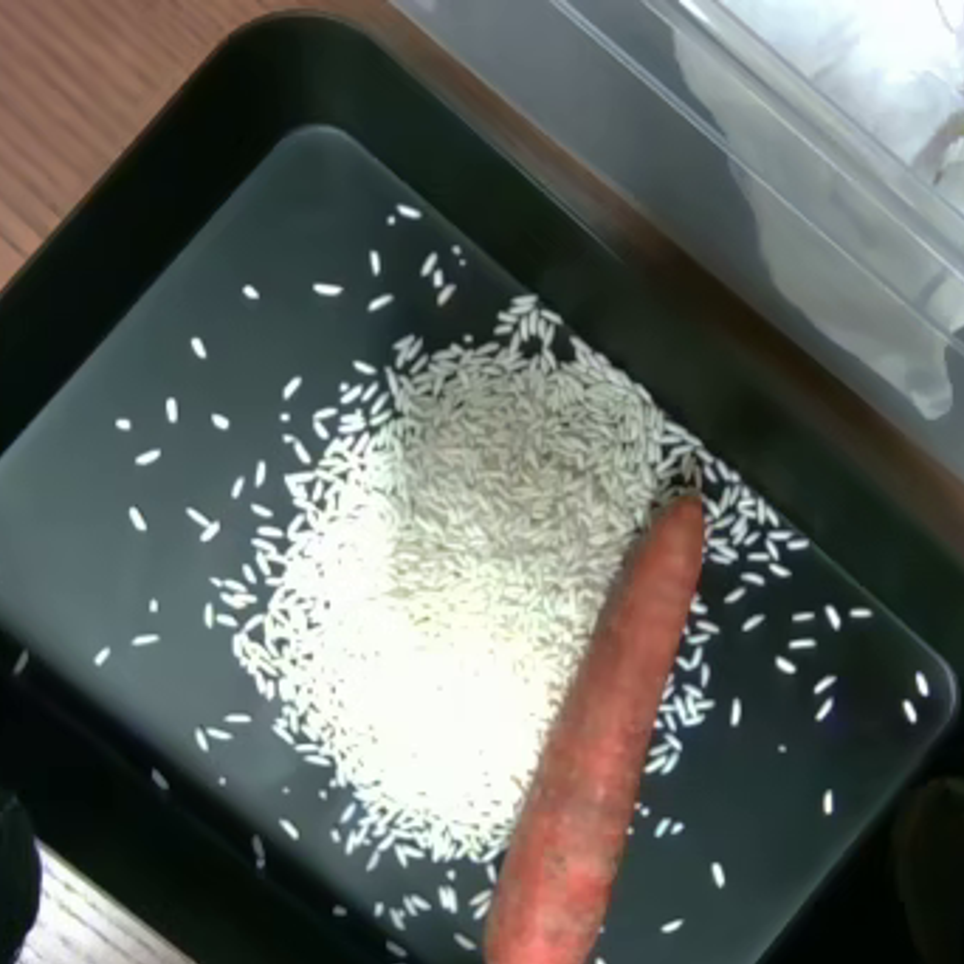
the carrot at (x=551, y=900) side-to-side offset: right by 23 millimeters
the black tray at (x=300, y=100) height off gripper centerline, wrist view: up by 64 millimeters
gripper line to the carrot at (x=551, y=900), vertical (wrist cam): down by 111 millimeters
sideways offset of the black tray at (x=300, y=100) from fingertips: left by 41 millimeters
